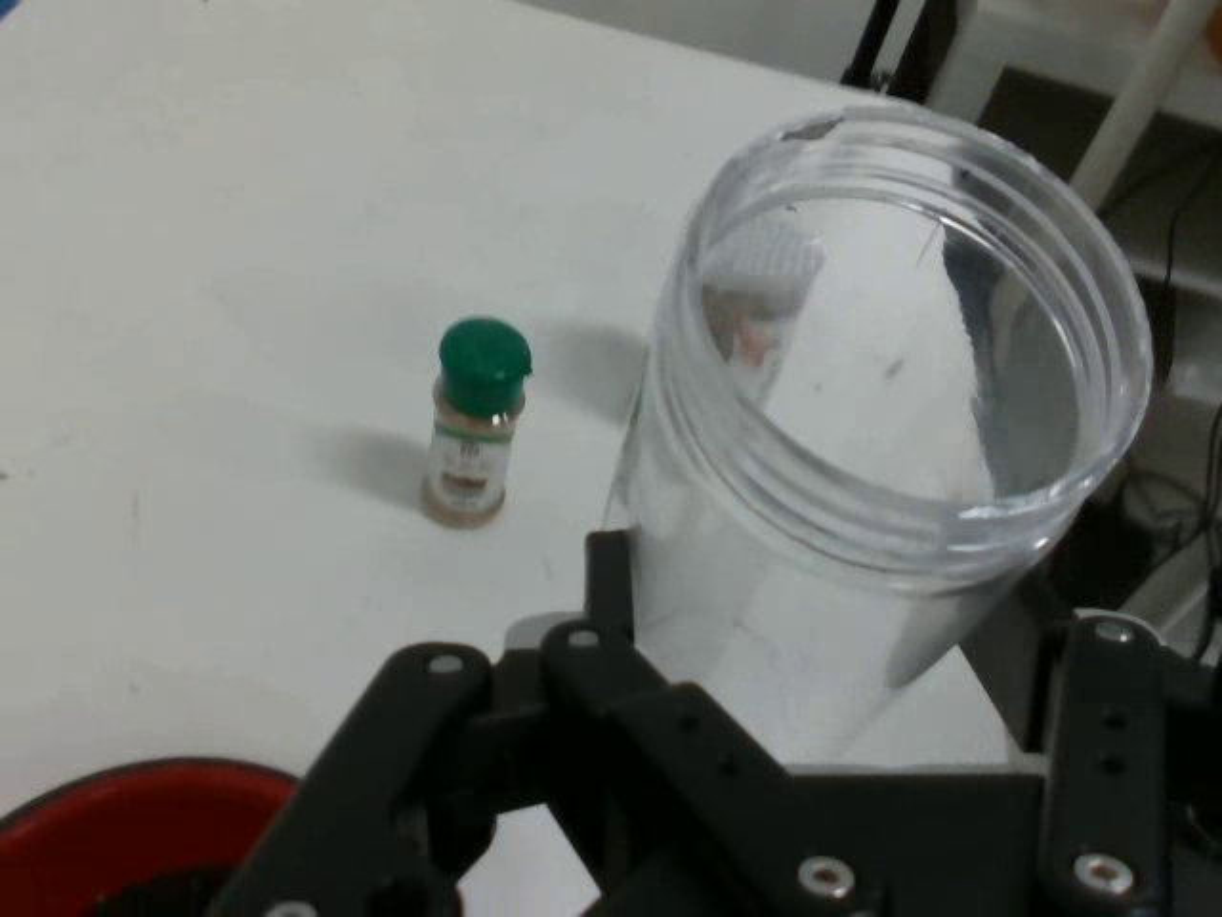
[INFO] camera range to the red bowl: 36 cm
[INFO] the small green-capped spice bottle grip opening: 3 cm
